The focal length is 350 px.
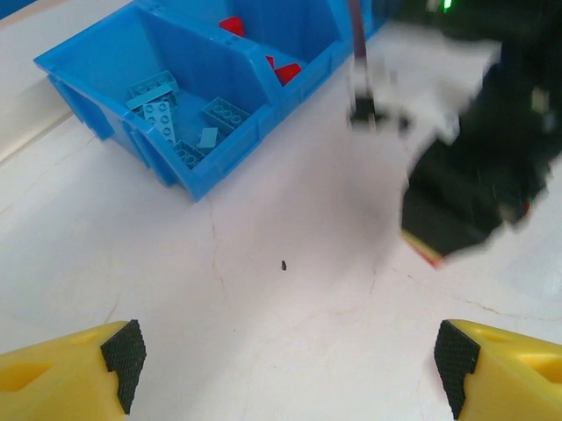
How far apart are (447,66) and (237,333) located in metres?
0.478

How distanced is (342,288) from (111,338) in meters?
0.284

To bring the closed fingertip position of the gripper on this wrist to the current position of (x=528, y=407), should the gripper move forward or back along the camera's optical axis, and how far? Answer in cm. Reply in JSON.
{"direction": "back", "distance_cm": 3.4}

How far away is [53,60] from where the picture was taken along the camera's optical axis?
1.289 feet

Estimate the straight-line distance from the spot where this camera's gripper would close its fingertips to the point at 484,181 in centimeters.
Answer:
15.0

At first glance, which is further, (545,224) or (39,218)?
(39,218)

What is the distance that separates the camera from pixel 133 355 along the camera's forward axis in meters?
0.090

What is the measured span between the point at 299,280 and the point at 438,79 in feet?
1.195

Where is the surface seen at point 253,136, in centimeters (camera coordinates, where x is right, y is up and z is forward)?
(-3.3, 8.6, 40.4)

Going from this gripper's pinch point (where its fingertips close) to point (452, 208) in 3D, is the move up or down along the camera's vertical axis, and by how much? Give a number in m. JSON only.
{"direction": "up", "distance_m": 0.036}

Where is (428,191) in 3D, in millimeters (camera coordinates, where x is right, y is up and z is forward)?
(92, 12, 217)

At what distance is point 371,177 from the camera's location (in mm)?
410

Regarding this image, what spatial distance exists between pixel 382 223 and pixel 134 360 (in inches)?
12.73

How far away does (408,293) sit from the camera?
335 mm

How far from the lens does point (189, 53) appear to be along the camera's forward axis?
17.25 inches

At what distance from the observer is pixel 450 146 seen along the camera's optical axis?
0.650 ft

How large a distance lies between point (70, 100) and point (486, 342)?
469mm

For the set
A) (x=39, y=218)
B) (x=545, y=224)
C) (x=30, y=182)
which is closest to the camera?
(x=545, y=224)

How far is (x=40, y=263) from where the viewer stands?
1.235ft

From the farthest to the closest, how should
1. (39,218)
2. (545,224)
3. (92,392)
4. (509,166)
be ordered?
(39,218) > (545,224) > (509,166) > (92,392)

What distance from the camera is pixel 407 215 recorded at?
23.5 centimetres

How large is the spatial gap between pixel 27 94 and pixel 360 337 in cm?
52.7

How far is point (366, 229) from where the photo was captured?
374 millimetres

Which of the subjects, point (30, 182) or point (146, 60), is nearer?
point (30, 182)

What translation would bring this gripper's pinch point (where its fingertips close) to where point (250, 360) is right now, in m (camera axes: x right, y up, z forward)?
(-0.029, -0.102, 0.218)

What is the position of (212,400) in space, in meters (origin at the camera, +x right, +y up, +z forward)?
(-0.059, -0.164, 0.296)

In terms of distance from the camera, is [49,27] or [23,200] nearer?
[23,200]
